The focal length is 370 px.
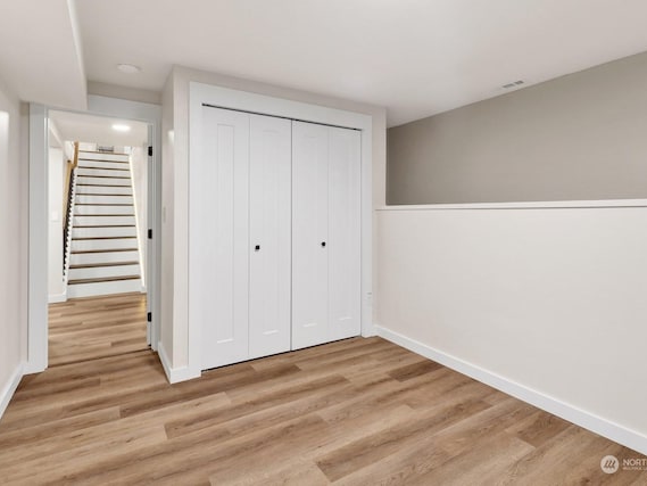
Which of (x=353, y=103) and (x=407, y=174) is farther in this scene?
(x=407, y=174)

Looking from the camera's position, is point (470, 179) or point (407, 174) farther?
point (407, 174)

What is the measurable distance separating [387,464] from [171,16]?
2590mm

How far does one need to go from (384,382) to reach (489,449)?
867mm

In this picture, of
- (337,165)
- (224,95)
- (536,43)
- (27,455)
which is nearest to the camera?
(27,455)

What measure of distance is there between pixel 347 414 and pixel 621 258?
5.83ft

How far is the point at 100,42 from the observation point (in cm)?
228

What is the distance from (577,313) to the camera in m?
2.19

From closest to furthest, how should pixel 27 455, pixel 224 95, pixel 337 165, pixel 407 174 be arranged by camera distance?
pixel 27 455, pixel 224 95, pixel 337 165, pixel 407 174

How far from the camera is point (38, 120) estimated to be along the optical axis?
2.76 m

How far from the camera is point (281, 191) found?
3140 millimetres

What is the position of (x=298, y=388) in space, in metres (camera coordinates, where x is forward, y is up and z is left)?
(2.59, -1.02, 0.17)

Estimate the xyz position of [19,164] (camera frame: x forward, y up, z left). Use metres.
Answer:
(2.72, 0.57, 2.22)

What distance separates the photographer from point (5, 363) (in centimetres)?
235

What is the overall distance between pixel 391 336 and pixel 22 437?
275 cm

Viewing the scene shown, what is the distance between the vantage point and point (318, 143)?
331 centimetres

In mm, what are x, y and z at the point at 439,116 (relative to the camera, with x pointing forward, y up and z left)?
(3836, 1315, -1209)

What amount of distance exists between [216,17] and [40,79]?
3.81ft

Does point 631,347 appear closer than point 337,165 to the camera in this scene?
Yes

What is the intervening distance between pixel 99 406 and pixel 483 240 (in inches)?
111

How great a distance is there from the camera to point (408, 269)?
3363 millimetres

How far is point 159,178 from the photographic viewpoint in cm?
321

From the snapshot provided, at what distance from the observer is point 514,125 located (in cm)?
314
